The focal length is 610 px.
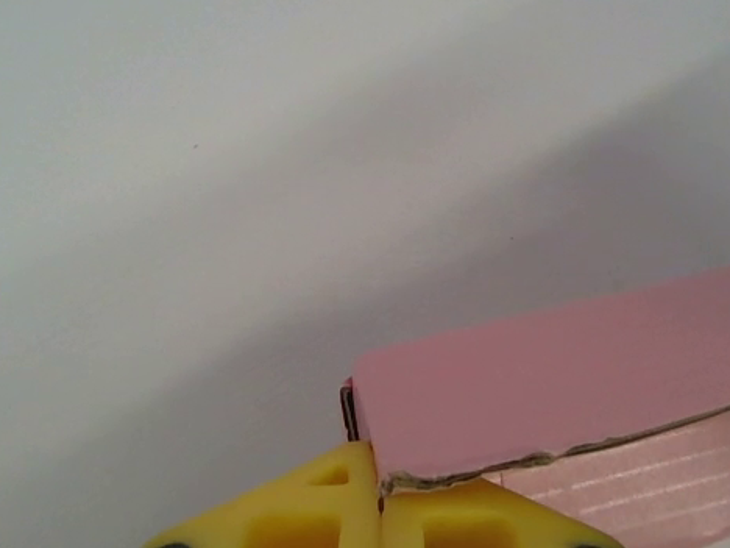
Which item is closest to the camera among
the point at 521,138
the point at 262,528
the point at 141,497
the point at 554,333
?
the point at 262,528

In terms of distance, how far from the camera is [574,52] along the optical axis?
11.00 inches

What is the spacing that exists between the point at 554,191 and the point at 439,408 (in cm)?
18.0

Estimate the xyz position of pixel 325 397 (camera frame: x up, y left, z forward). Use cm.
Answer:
(-4.1, 1.3, 20.7)

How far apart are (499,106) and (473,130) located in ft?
0.061

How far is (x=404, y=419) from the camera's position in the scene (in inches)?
3.29

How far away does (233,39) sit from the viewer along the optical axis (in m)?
0.285

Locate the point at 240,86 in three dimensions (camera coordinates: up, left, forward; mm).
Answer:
(83, 55, 271)

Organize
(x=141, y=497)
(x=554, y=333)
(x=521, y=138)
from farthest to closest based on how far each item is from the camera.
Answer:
1. (x=521, y=138)
2. (x=141, y=497)
3. (x=554, y=333)

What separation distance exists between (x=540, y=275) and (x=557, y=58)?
0.115 metres

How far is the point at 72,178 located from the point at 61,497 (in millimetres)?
124

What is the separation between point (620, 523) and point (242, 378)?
0.410ft

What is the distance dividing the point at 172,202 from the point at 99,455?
9.7 cm

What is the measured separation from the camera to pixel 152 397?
20.8 cm

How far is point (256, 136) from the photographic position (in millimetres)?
258

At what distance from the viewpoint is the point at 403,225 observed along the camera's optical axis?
0.237 m

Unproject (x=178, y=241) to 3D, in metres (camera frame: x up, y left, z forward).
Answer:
(0.013, 0.071, 0.235)

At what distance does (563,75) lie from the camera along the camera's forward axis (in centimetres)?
27.3

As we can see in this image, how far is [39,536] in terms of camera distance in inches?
7.44

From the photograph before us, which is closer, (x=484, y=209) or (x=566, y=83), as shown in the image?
(x=484, y=209)

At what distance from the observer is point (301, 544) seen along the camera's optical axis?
0.240 ft

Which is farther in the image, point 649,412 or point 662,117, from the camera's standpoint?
point 662,117

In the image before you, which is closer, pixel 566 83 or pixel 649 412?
pixel 649 412
